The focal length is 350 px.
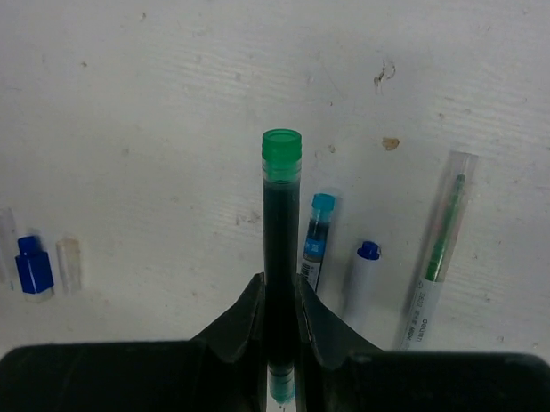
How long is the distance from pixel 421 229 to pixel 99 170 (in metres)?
0.161

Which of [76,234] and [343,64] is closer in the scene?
[343,64]

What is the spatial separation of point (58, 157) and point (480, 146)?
0.204 metres

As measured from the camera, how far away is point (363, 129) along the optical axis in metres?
0.143

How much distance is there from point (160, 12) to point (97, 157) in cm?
7.8

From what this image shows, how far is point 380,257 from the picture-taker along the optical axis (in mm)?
155

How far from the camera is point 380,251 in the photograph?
0.154 metres

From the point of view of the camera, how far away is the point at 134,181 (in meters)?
0.180

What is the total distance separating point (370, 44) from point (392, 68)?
1.2cm

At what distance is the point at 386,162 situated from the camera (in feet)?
0.471

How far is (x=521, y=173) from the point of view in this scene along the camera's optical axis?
5.14 inches

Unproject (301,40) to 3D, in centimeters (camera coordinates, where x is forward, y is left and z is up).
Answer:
(14.0, -1.1, 6.6)

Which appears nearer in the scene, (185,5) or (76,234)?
(185,5)

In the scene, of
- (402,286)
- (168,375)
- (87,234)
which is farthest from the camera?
(87,234)

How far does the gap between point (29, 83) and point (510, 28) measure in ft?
0.713

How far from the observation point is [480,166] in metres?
0.134

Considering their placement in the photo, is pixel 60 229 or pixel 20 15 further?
pixel 60 229

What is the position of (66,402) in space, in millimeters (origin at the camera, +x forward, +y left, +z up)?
(38, 23, -21)

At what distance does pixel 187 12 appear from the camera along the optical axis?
5.88 inches

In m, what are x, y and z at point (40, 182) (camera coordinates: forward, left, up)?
(0.198, 0.132, 0.013)

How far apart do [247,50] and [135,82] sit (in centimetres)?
5.7

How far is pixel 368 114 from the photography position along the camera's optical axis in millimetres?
141

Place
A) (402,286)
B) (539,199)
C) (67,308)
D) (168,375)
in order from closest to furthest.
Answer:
(168,375)
(539,199)
(402,286)
(67,308)
